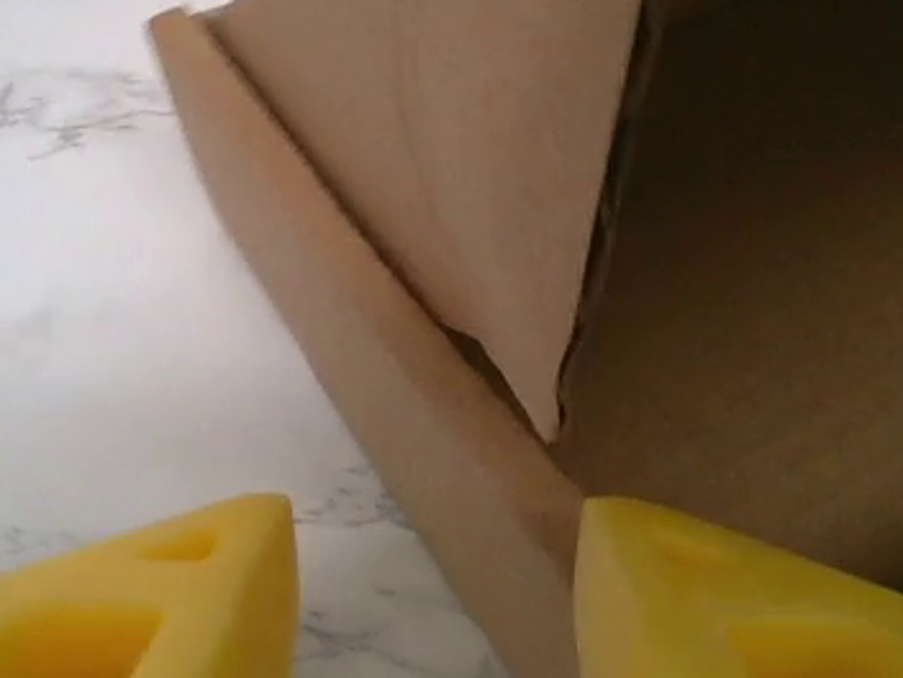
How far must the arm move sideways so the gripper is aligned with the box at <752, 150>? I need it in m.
0.067 right
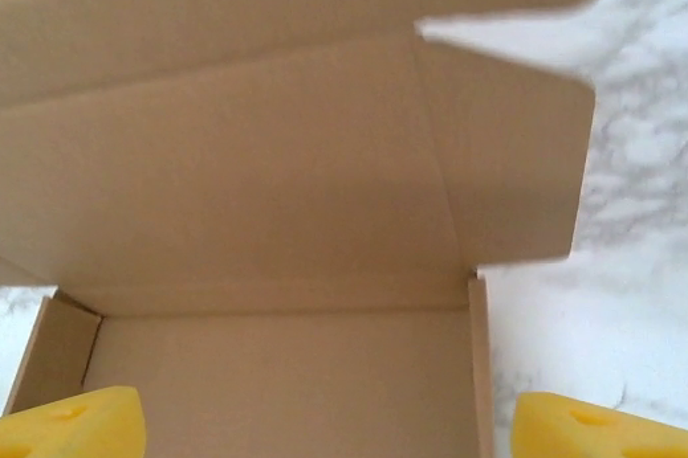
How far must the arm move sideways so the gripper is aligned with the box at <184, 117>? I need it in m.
0.049 left
